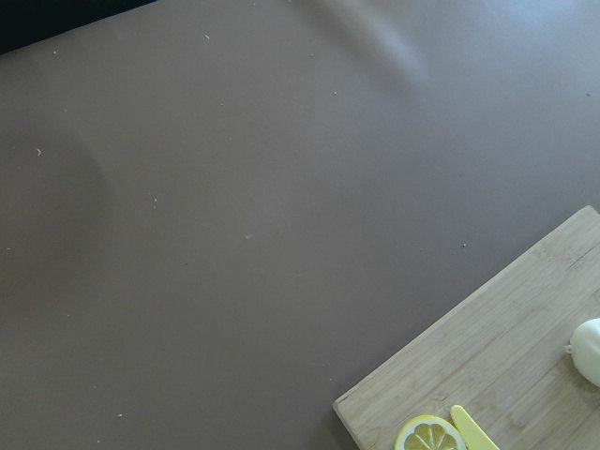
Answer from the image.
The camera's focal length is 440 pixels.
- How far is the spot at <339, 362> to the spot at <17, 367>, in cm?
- approx. 25.6 centimetres
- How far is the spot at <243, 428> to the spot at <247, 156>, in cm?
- approx. 24.9 centimetres
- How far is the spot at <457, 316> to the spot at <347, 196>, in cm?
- approx. 15.1 centimetres
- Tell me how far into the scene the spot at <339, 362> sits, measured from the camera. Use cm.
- approx. 36.8 centimetres
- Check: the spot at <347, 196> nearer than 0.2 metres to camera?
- no
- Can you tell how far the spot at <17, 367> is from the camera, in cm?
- approx. 33.9 centimetres
